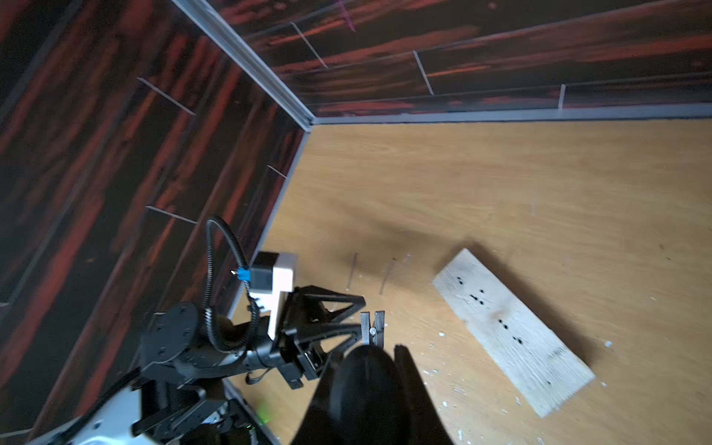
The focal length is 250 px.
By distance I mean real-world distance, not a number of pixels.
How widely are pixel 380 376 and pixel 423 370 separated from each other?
15.87 inches

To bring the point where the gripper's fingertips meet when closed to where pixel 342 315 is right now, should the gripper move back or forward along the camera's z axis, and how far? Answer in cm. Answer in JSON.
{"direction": "forward", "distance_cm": 21.4}

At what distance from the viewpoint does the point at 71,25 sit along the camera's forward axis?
44.4 centimetres

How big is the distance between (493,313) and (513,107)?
14.46 inches

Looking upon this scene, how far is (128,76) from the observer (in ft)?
1.672

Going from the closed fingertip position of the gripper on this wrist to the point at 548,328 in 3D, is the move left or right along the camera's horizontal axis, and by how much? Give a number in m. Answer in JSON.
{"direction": "right", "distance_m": 0.240}

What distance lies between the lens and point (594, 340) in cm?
32.2

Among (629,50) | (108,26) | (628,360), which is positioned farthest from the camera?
(108,26)

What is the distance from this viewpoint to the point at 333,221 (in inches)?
24.48

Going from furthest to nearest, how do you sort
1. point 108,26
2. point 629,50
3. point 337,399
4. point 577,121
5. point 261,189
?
point 261,189
point 108,26
point 577,121
point 629,50
point 337,399

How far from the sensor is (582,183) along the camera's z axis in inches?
15.08

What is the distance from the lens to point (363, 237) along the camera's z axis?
0.560 m

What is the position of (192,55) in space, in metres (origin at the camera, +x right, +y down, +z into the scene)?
(-0.395, -0.361, 0.584)

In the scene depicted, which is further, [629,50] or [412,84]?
[412,84]

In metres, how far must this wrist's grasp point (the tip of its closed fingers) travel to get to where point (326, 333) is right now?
0.207

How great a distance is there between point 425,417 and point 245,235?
80.0 centimetres

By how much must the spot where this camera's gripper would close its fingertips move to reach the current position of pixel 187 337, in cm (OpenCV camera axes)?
(-18.4, 6.5, 16.9)

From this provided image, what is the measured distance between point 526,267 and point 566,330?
8.9 centimetres

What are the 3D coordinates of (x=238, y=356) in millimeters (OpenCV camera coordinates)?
(-141, 145, 286)

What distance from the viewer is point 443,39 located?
40.8 cm

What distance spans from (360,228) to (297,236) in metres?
0.196

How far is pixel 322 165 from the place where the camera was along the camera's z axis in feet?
2.342

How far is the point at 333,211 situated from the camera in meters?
0.633

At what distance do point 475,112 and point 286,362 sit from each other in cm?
53.9

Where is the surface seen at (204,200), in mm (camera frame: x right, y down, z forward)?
(-418, -50, 664)

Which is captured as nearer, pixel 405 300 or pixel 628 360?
pixel 628 360

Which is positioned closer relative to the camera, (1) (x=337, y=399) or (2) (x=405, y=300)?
(1) (x=337, y=399)
